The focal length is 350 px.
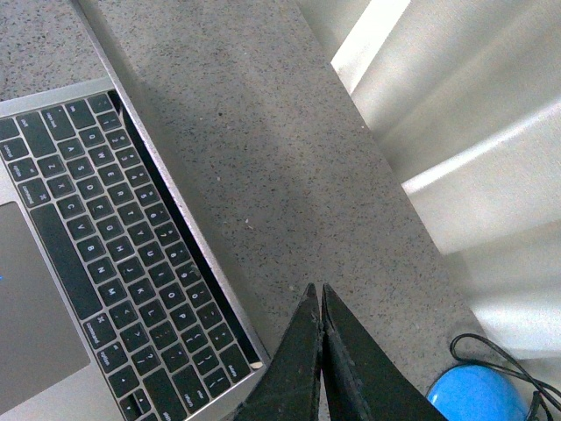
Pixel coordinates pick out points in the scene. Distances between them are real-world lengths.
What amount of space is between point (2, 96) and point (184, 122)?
14.9 centimetres

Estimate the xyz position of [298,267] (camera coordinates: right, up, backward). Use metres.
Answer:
(0.017, -0.050, -0.329)

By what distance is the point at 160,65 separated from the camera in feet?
1.14

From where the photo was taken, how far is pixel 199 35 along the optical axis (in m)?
0.38

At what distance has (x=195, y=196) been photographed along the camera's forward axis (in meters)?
0.32

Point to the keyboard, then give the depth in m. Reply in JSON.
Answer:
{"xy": [113, 246], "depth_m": 0.274}

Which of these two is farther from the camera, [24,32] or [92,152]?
[24,32]

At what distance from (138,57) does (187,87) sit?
54 mm

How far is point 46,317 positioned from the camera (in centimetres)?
24.5

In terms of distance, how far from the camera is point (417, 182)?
384 millimetres

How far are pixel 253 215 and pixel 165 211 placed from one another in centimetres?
8.1

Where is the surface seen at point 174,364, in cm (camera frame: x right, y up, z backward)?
(-8.0, -11.3, -26.2)

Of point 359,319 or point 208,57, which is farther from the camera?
point 208,57

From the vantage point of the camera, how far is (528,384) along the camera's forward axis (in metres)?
0.34

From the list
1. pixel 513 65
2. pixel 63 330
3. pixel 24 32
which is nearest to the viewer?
pixel 63 330

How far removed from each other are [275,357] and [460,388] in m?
0.34

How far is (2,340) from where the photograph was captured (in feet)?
0.77

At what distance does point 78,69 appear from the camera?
12.61 inches
